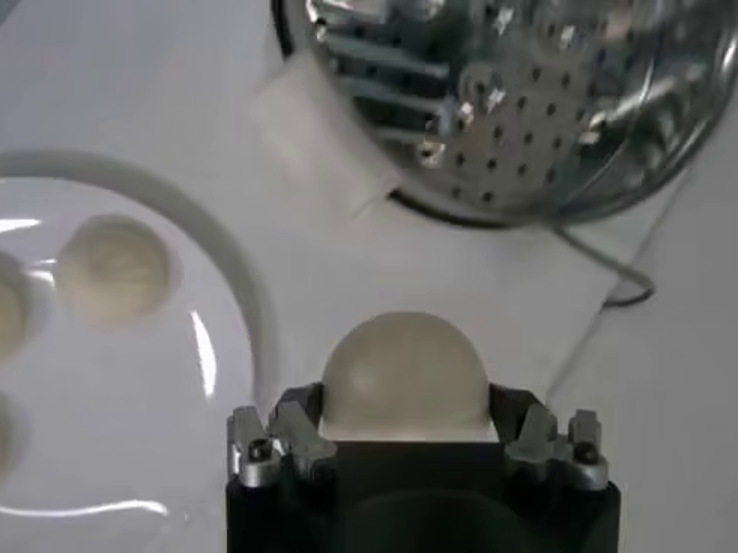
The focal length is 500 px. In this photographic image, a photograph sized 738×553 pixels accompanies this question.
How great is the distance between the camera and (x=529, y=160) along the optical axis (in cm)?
35.4

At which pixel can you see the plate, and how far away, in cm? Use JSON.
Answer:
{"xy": [220, 353], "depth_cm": 44.3}

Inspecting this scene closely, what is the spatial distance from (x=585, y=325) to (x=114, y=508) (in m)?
0.498

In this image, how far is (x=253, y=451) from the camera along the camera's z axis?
5.95 inches

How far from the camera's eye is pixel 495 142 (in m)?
0.348

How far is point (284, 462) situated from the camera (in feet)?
0.519

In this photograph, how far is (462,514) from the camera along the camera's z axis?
13.1 cm

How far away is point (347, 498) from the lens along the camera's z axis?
0.466 feet

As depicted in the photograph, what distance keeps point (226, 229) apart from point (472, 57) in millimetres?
251

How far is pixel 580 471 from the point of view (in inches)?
5.84

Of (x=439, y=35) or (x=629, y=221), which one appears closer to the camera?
(x=439, y=35)

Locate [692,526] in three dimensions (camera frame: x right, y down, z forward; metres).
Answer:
(0.392, 0.303, 0.585)

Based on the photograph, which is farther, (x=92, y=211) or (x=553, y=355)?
(x=553, y=355)

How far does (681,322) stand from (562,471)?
50.5cm

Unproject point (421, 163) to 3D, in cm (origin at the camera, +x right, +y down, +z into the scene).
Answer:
(3.6, -7.6, 33.5)

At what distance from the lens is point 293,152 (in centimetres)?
26.8

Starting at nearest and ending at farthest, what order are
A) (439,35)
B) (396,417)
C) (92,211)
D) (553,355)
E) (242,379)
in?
(396,417) < (439,35) < (92,211) < (242,379) < (553,355)

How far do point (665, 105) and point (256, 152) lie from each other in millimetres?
325
